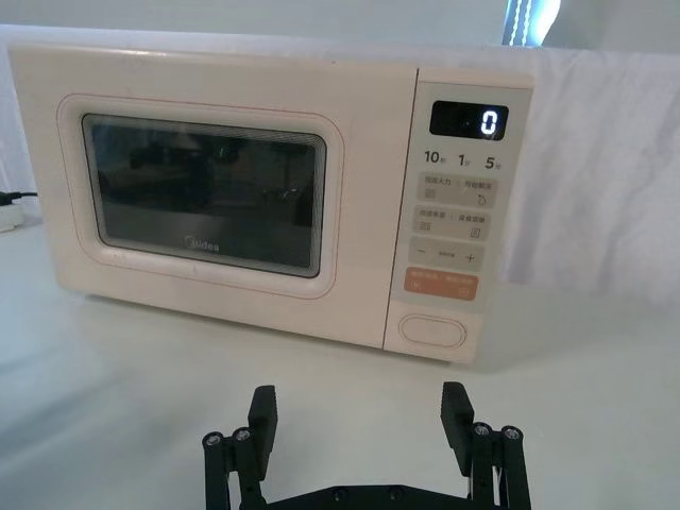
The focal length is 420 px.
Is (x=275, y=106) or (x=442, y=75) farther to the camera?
(x=275, y=106)

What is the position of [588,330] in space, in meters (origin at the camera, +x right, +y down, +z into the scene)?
(0.280, 0.083, 0.467)

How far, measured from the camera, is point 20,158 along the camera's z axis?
2.561 feet

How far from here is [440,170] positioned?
1.028 ft

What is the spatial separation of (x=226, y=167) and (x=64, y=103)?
0.503 ft

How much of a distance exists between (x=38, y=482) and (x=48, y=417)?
0.06m

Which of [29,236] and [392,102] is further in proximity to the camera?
[29,236]

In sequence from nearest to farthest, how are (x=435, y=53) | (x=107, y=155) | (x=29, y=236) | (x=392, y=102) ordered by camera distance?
1. (x=392, y=102)
2. (x=107, y=155)
3. (x=435, y=53)
4. (x=29, y=236)

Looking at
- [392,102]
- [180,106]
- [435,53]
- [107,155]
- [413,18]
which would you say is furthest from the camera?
[413,18]

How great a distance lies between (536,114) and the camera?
22.47 inches

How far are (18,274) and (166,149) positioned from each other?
279 mm

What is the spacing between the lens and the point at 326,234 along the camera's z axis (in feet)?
1.17

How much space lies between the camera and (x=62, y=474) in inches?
10.16

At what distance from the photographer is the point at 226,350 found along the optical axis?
385 mm

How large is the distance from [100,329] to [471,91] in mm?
385

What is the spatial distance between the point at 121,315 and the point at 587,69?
62.8cm

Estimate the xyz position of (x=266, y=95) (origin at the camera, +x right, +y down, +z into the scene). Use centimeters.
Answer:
(-5.6, -12.5, 32.1)

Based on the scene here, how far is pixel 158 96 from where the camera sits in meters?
0.34

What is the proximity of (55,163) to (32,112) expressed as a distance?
4.6 cm

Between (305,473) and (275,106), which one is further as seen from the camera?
(275,106)

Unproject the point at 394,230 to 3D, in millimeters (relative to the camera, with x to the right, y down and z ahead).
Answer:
(45, -22, 338)

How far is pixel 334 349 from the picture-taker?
0.40 m

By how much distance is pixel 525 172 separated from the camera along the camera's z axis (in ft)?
1.99
